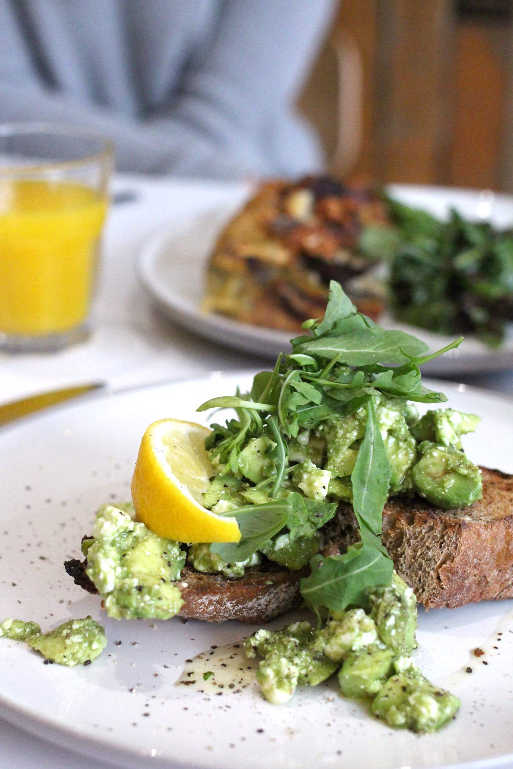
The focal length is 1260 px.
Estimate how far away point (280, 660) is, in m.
0.45
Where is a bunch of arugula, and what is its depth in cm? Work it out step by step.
Position in the image: (313, 401)
Edges: (304, 597), (340, 288)
Span in the image = √((340 − 304)² + (597 − 288)²) = 311 px
Actual span ≈ 12.3 cm
Depth = focal length × actual span / span in the image = 1260 × 12.3 / 311 = 49.8 cm
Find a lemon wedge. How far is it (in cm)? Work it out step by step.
Position in the image: (177, 485)
Edges: (156, 422), (196, 541)
Span in the image = √((196 − 156)² + (541 − 422)²) = 126 px
Actual span ≈ 4.8 cm
Depth = focal length × actual span / span in the image = 1260 × 4.8 / 126 = 48.0 cm
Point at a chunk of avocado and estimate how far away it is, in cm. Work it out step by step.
Position in the image: (134, 567)
Edges: (98, 511), (166, 618)
Span in the image = √((166 − 98)² + (618 − 511)²) = 127 px
Actual span ≈ 4.6 cm
Depth = focal length × actual span / span in the image = 1260 × 4.6 / 127 = 45.6 cm
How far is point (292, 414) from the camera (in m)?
0.50
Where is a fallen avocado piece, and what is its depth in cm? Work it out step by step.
Position in the image: (288, 660)
Edges: (246, 654), (336, 664)
Span in the image = √((336 − 246)² + (664 − 654)²) = 91 px
Actual span ≈ 3.3 cm
Depth = focal length × actual span / span in the image = 1260 × 3.3 / 91 = 45.7 cm
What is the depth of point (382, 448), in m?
0.49
